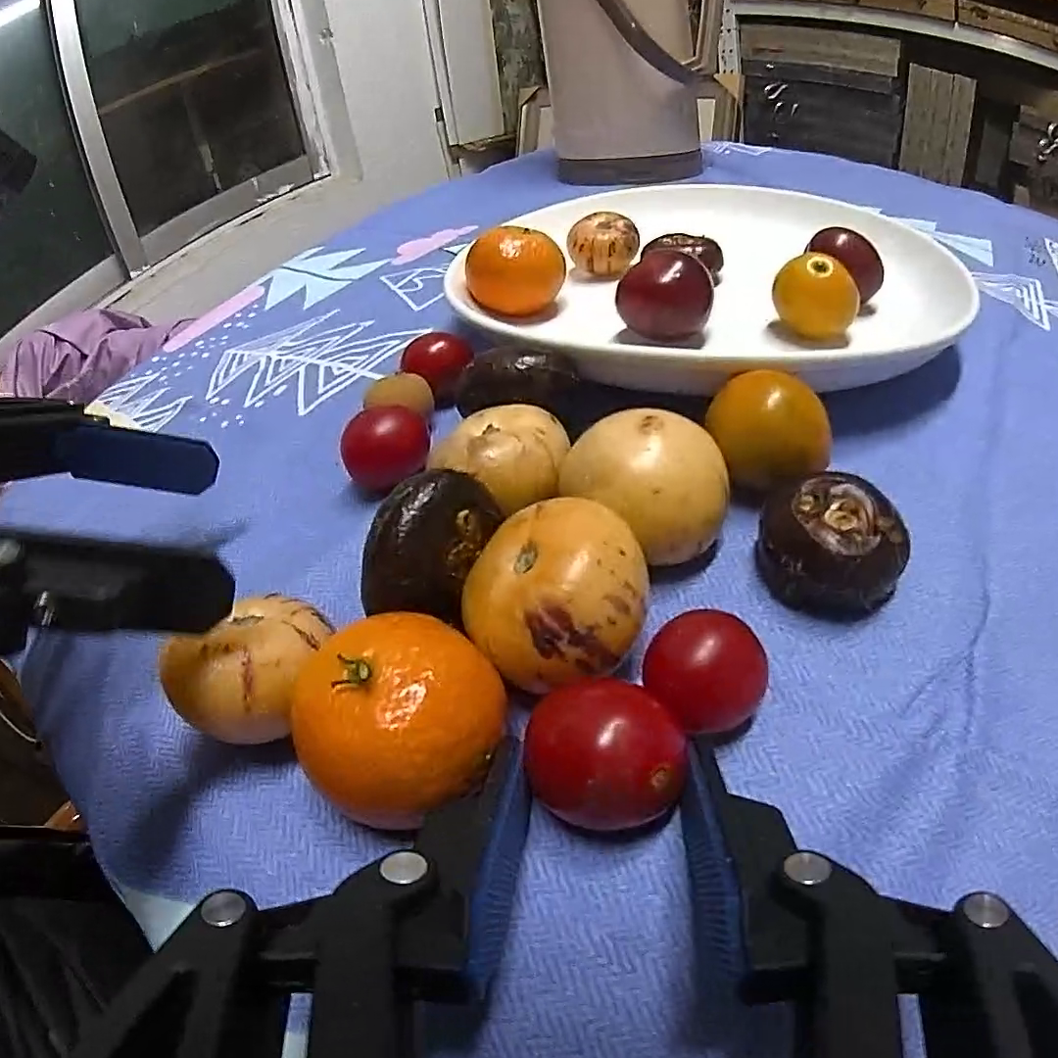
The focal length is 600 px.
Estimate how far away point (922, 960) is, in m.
0.062
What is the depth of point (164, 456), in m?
0.154
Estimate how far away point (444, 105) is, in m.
1.161
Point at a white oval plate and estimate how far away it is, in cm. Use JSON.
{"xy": [930, 300], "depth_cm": 23.4}
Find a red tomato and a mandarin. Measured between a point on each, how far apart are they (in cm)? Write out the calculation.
Red tomato: at (706, 666), depth ≈ 11.9 cm
Mandarin: at (396, 711), depth ≈ 10.1 cm
Gap across the image ≈ 5.8 cm
Depth gap = 11.9 − 10.1 = 1.8 cm
Distance = √(gap across the image² + depth gap²) = √(5.8² + 1.8²) = 6.1 cm
